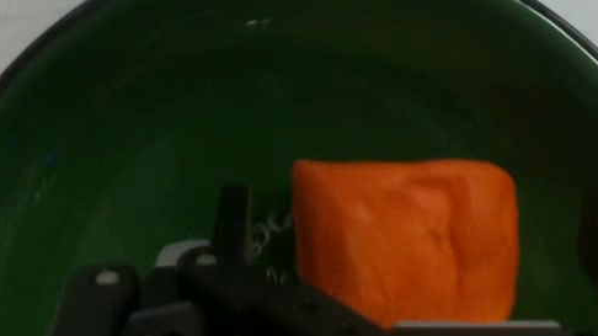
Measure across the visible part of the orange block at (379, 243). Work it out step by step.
Physical size ~ 5.9 cm
Endpoints: (297, 245), (520, 241)
Size in the image = sqrt((520 - 297)**2 + (245 - 241)**2) = 223 px
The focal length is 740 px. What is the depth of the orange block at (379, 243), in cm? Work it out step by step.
Distance = focal length * physical size / size in the image = 740 * 5.9 / 223 = 19.6 cm
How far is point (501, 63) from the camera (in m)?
0.240
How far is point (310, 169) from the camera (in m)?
0.197
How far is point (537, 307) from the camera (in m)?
0.236
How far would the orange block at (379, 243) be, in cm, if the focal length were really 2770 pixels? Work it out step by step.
Distance = focal length * physical size / size in the image = 2770 * 5.9 / 223 = 73.3 cm
